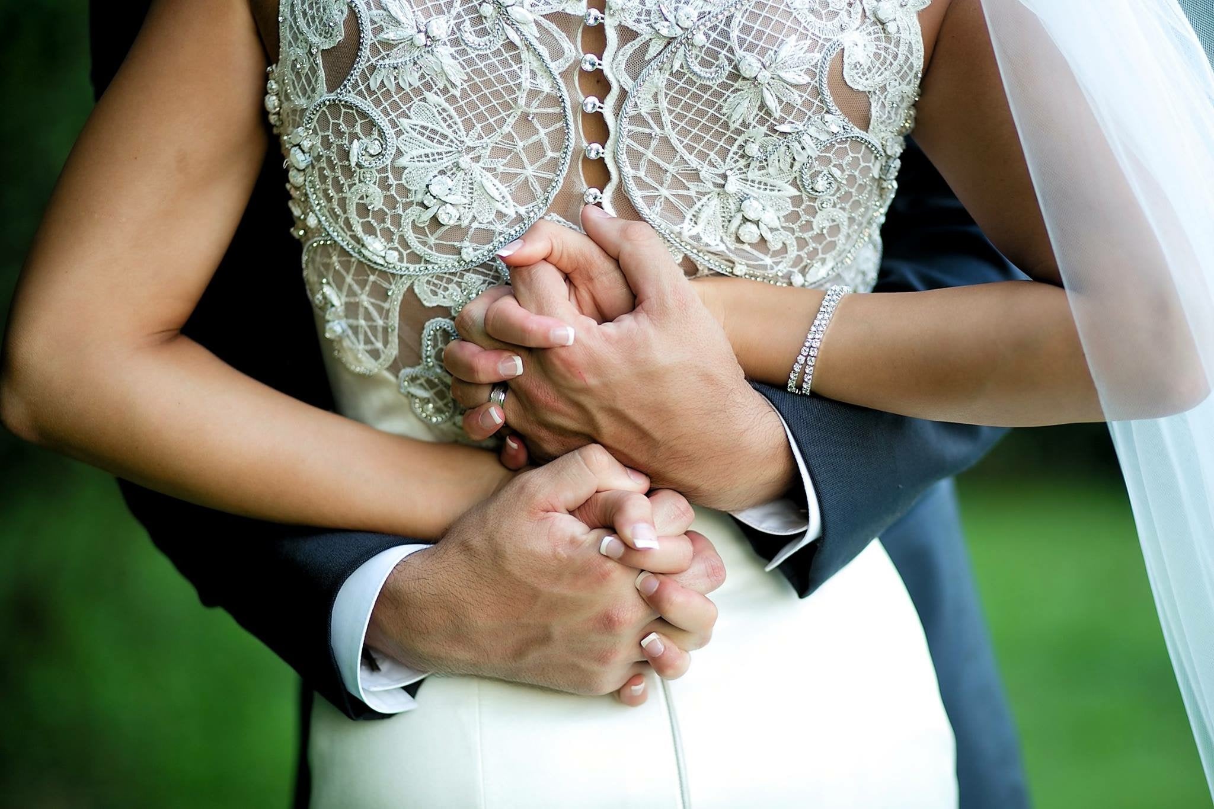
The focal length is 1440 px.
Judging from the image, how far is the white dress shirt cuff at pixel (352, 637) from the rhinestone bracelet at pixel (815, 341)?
I'd say 25.3 cm.

